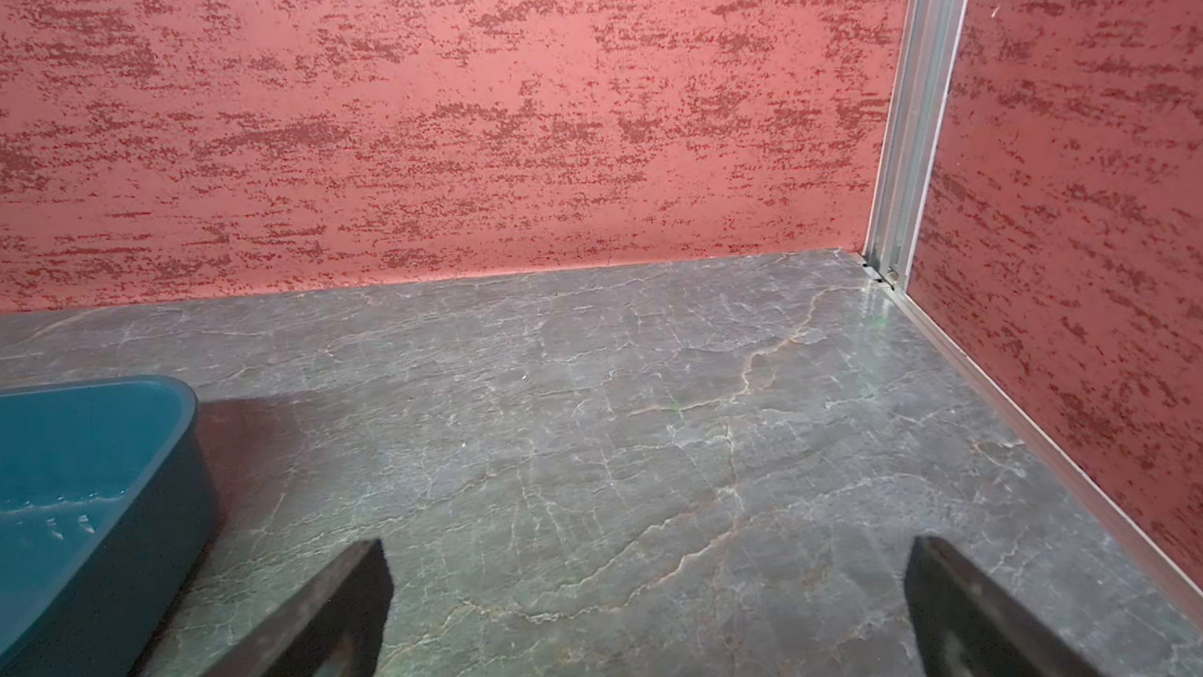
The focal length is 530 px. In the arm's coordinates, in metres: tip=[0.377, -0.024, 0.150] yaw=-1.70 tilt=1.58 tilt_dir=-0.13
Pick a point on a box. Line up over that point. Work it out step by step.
Box: pixel (23, 503)
Going straight down, the gripper lands: below the image
Error right in the image ≈ -0.337 m
Error up in the image ≈ 0.135 m
Image right, in the arm's axes = (cos(yaw), sin(yaw)) = (cos(-1.70), sin(-1.70)) = (-0.129, -0.992)
Image up, in the arm's axes = (-sin(yaw), cos(yaw)) = (0.992, -0.129)
Move = error right × image right + error up × image up = -0.337 × (-0.129, -0.992) + 0.135 × (0.992, -0.129) = (0.177, 0.317) m
New position = tip + move = (0.377, -0.024) + (0.177, 0.317) = (0.554, 0.293) m
Length of the move = √(0.177² + 0.317²) = 0.363 m
Lined up already (within 0.02 m)? 0.363 ≥ 0.02, so no
